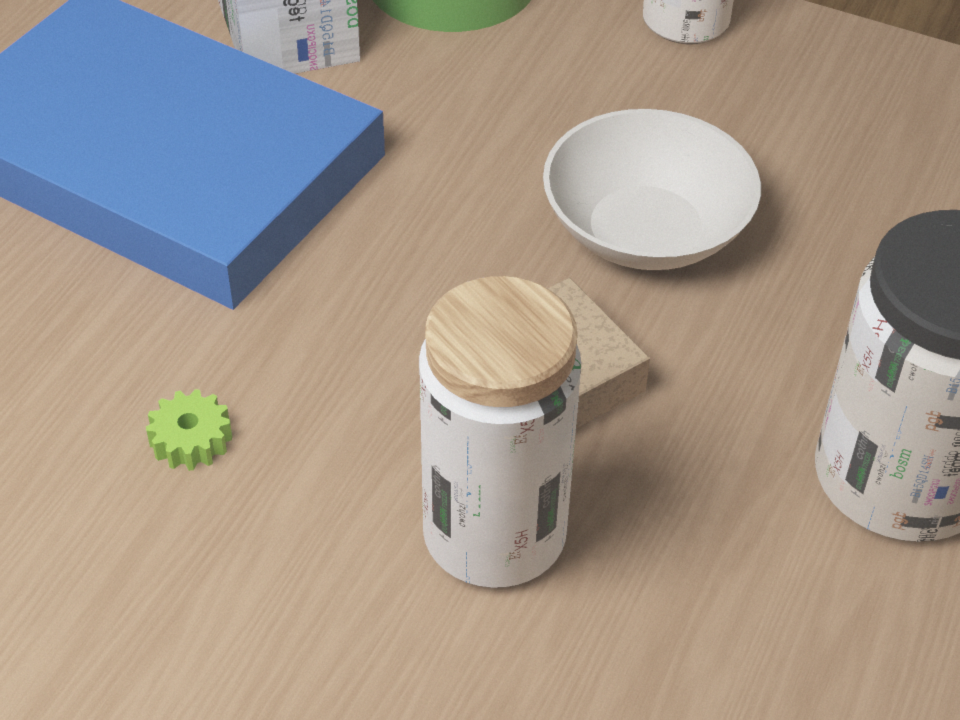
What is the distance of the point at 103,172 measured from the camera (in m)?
0.870

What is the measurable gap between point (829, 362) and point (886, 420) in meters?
0.129

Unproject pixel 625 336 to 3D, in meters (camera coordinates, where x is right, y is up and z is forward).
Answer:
(0.070, 0.011, 0.809)

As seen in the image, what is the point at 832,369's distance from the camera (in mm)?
831

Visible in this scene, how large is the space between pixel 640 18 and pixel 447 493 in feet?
1.404

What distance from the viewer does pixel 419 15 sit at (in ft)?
3.282

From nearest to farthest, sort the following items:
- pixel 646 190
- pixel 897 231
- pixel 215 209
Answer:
pixel 897 231, pixel 215 209, pixel 646 190

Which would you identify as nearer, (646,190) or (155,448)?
(155,448)

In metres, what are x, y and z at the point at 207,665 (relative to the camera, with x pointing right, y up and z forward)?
(-0.117, -0.131, 0.716)

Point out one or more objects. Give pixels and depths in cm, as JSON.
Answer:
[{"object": "jar", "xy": [498, 429], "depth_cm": 65.3}, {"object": "bowl", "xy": [651, 187], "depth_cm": 91.1}]

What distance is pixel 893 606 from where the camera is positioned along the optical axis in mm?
740

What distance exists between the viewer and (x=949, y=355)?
2.193 feet

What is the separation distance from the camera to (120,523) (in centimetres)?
76.4

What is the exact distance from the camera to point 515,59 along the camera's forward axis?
0.989 meters

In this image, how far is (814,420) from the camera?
0.810m

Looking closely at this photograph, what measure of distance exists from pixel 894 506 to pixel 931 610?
0.049 meters

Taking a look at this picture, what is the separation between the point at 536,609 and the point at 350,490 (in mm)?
107

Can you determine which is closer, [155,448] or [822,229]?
[155,448]
